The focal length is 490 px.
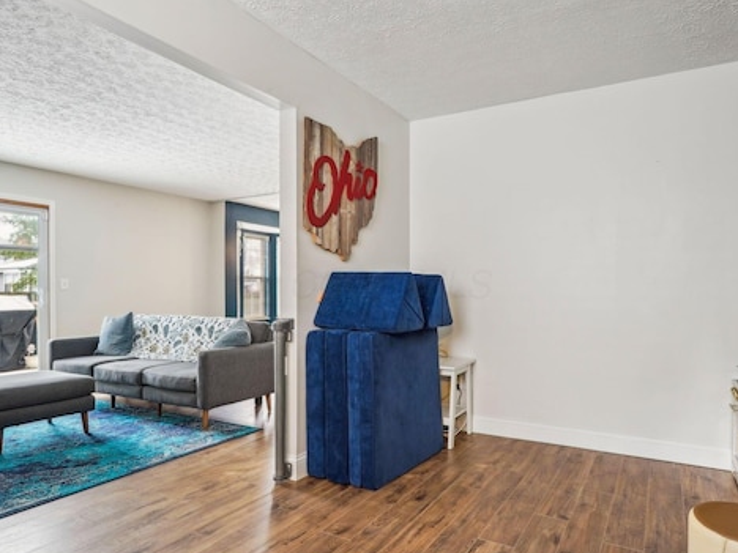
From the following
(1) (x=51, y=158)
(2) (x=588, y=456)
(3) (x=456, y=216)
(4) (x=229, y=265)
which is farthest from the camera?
(4) (x=229, y=265)

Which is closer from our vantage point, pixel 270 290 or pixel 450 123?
pixel 450 123

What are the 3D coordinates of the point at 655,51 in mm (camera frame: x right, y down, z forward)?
(1811, -1422, 3034)

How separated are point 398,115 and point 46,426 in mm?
4046

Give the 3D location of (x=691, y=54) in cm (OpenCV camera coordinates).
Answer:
(206, -142, 306)

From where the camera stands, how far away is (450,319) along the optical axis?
11.7ft

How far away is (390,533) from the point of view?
7.70 feet

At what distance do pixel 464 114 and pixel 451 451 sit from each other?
8.99ft

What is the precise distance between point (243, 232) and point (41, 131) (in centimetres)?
424

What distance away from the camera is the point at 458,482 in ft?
9.72

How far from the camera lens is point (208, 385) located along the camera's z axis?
166 inches

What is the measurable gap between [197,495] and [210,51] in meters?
2.43

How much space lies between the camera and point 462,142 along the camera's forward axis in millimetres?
4158

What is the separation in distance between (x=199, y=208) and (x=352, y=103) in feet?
17.5

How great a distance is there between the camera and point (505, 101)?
392 cm

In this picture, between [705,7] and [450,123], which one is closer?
[705,7]

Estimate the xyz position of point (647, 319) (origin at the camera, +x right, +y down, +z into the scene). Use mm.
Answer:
(1979, 304, 3386)

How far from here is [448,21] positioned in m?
2.77

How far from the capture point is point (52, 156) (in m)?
5.60

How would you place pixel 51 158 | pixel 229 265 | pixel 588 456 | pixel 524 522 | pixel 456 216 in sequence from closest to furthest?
pixel 524 522 → pixel 588 456 → pixel 456 216 → pixel 51 158 → pixel 229 265

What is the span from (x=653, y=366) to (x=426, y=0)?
2799 millimetres

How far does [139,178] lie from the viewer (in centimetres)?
669

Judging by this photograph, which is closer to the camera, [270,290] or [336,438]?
[336,438]
